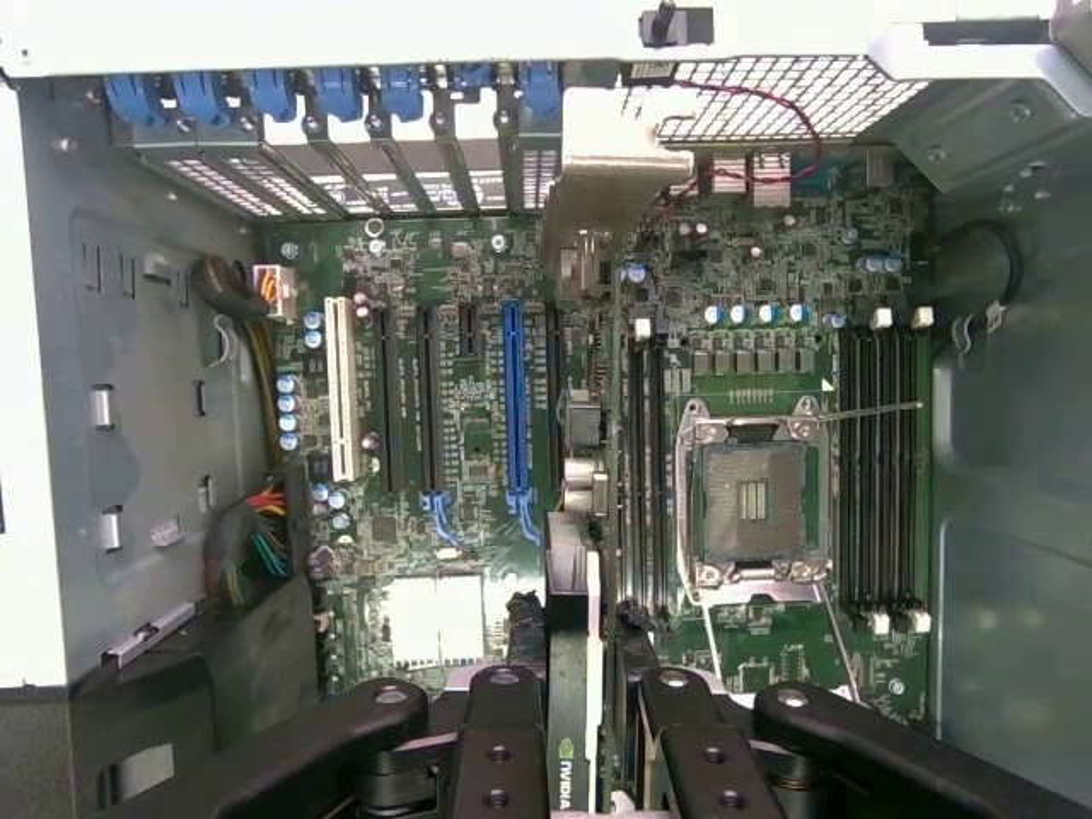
Width across the CPU socket at (753,473), please. Measure in millimetres.
approximately 76 mm
Report the point-to-point distance between the perforated steel grille at (843,92) and the CPU socket at (753,473). Measure in millimetres.
approximately 171 mm
Of the motherboard at (434,357) and the perforated steel grille at (843,92), which has the smaller depth?
the perforated steel grille
How far does the CPU socket at (753,473) lie from the point of view of this shot? Measure in millimetres.
approximately 330 mm
